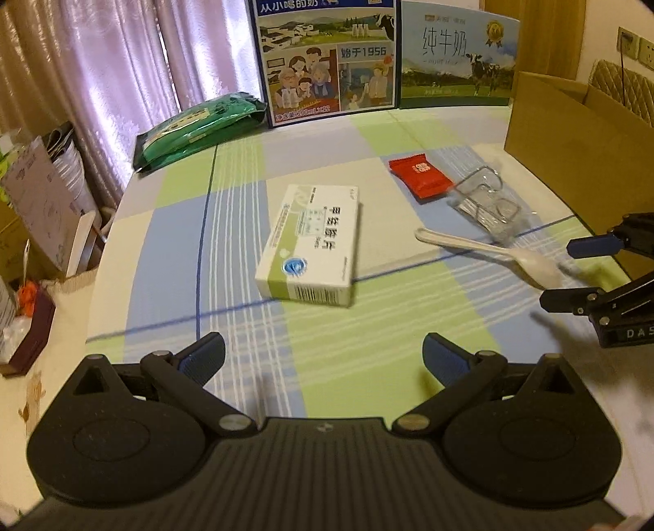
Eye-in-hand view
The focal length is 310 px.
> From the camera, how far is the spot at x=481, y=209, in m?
about 0.273 m
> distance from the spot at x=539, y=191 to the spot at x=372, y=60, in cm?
about 31.2 cm
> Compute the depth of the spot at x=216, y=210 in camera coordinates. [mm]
about 321 mm
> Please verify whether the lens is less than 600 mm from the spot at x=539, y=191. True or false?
true
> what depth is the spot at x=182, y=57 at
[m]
about 0.970 m
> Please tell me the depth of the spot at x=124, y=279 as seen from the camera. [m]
about 0.265 m
